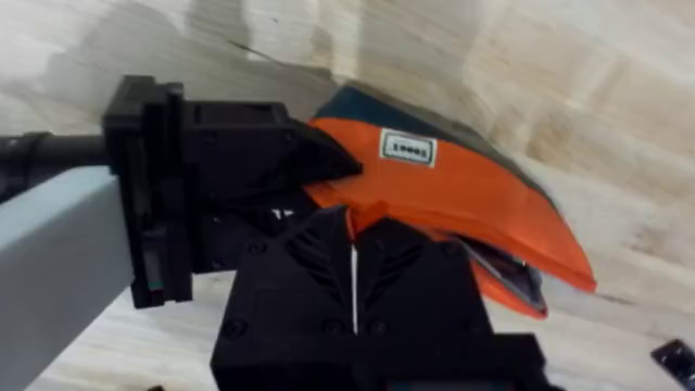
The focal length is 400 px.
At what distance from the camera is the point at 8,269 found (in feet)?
0.375

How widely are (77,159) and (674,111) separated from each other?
1.255 feet

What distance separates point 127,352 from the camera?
0.408 metres

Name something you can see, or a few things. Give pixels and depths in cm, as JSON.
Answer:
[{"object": "zipper", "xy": [510, 277], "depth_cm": 26.4}, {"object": "white label", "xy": [408, 148], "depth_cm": 25.4}]

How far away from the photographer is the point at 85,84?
272 mm

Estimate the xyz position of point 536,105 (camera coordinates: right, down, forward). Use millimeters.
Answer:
(135, -61, 290)

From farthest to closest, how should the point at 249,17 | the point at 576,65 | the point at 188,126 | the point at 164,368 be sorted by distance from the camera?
the point at 164,368, the point at 576,65, the point at 249,17, the point at 188,126

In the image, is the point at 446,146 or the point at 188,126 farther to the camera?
the point at 446,146

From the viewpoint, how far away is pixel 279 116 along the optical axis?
0.196m

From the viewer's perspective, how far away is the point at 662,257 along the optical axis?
0.368 metres

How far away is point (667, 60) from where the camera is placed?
276mm

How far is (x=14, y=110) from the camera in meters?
0.279

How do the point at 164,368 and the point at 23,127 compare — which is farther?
the point at 164,368

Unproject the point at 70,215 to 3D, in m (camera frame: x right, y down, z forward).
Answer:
(-0.097, 0.009, 0.137)

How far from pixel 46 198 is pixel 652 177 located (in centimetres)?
39.8

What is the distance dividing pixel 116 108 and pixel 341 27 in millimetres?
152

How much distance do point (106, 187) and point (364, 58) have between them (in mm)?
179

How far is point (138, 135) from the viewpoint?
15.5cm
